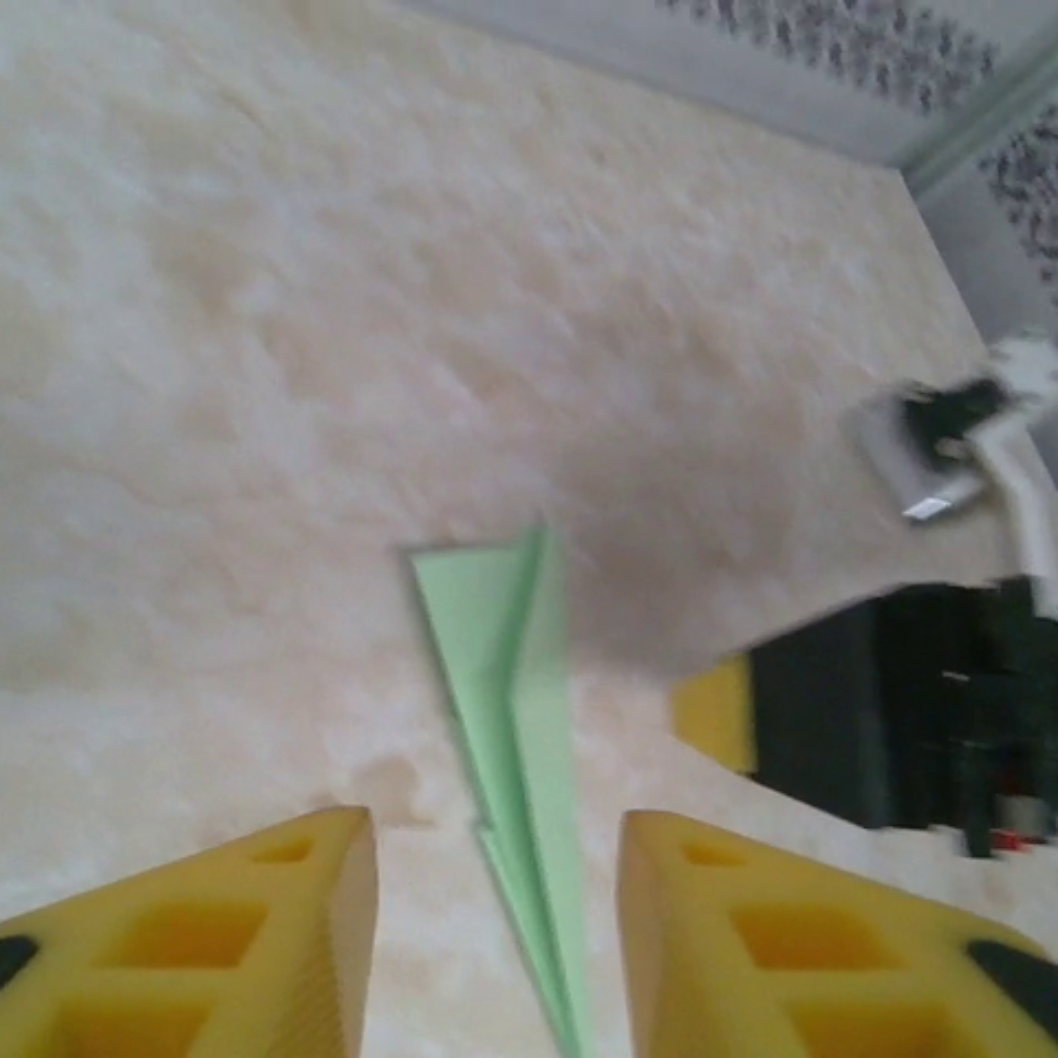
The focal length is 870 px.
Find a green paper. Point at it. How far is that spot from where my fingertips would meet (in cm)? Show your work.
Where the fingertips would meet: at (497, 852), depth ≈ 9.4 cm
Green paper: at (497, 605), depth ≈ 34.8 cm
Ahead = object depth − fingertip depth = 34.8 − 9.4 = 25.4 cm
Right of the fingertips ≈ 0.2 cm
Down from the fingertips ≈ -0.7 cm
Total distance = √(ahead² + right² + down²) = √(25.4² + 0.2² + (-0.7)²) = 25.4 cm
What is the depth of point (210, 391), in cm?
32.3
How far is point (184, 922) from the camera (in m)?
0.072
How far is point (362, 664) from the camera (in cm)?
30.8
